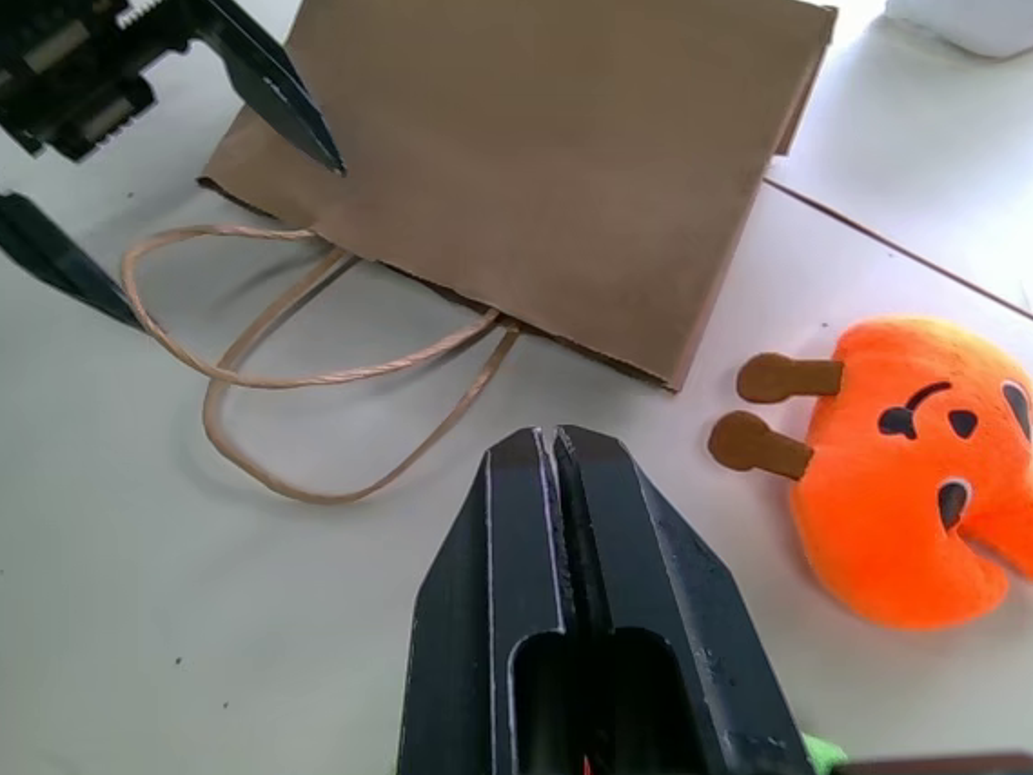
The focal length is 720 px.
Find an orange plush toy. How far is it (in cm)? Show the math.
Location: (912, 467)
Edge pixels: (844, 332), (935, 627)
Apparent span = sqrt((935 - 844)**2 + (627 - 332)**2) = 309 px
Physical span ~ 8.8 cm
Depth = focal length * physical span / apparent span = 720 * 8.8 / 309 = 20.5 cm
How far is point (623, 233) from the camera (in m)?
0.249
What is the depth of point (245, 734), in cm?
18.4
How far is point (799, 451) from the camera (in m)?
0.204
